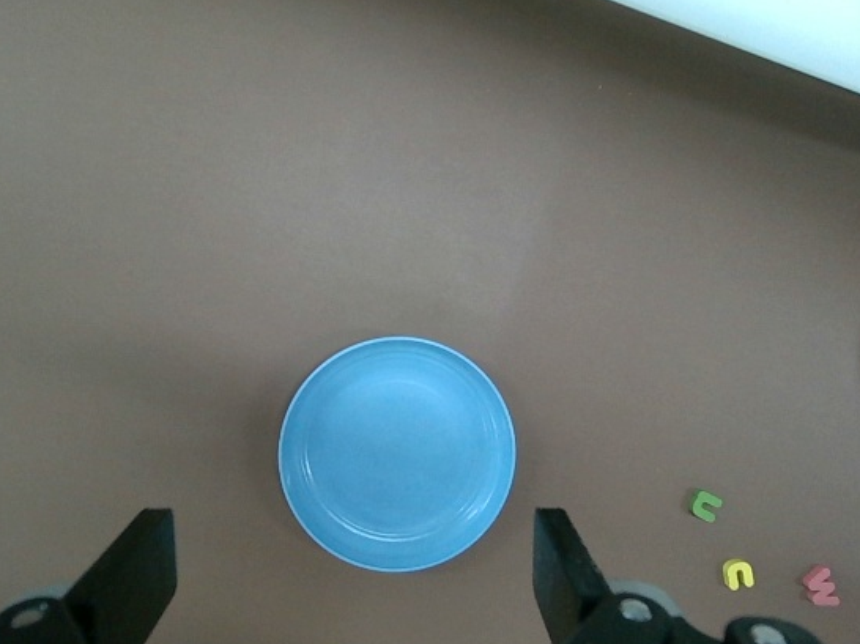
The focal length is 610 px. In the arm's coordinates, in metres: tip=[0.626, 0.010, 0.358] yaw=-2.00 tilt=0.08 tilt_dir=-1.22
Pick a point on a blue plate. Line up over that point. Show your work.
Blue plate: pixel (397, 436)
Going straight down, the gripper lands at: (360, 351)
Error right in the picture: about 0.031 m
Error up in the picture: about -0.077 m
Picture right, in the arm's axes = (cos(yaw), sin(yaw)) = (cos(-2.00), sin(-2.00)) = (-0.416, -0.909)
Picture up, in the arm's axes = (-sin(yaw), cos(yaw)) = (0.909, -0.416)
Move = error right * picture right + error up * picture up = 0.031 * (-0.416, -0.909) + (-0.077) * (0.909, -0.416) = (-0.083, 0.004) m
New position = tip + move = (0.626, 0.010) + (-0.083, 0.004) = (0.543, 0.014) m
Length of the move = sqrt((-0.083)^2 + 0.004^2) = 0.083 m
Lined up before the move (within 0.02 m)? 0.083 >= 0.02, so no
